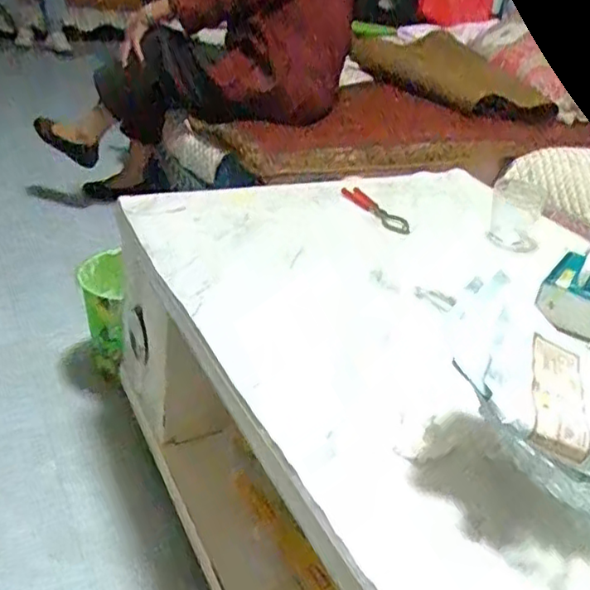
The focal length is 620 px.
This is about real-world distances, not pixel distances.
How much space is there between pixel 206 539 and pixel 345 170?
891 mm

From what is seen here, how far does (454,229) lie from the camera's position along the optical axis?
3.369 feet

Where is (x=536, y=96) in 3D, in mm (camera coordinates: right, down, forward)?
(763, -627, 1959)

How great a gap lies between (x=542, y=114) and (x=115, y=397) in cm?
155.0

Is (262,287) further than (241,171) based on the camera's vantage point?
No

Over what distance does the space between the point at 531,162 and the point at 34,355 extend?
1.303m

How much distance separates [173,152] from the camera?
1754mm

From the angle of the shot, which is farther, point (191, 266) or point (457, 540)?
point (191, 266)

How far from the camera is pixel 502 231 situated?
1.022 metres

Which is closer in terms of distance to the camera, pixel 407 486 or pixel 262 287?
pixel 407 486

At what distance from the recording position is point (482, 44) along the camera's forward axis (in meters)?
2.228

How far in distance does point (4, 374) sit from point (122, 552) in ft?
1.574

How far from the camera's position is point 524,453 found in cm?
48.5

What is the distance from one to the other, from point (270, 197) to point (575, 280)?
1.677ft

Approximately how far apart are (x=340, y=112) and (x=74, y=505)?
1.276 m

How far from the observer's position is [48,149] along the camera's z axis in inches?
68.29

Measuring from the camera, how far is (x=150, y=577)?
929mm

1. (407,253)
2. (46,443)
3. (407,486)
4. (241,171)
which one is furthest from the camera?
(241,171)

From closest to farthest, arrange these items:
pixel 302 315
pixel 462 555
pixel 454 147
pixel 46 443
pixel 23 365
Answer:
pixel 462 555, pixel 302 315, pixel 46 443, pixel 23 365, pixel 454 147

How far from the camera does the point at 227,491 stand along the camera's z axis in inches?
34.75

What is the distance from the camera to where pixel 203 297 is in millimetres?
761

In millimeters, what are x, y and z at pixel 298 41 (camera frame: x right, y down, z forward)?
(10, -684, 1674)

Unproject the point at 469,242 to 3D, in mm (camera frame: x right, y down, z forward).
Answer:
(282, -85, 1003)
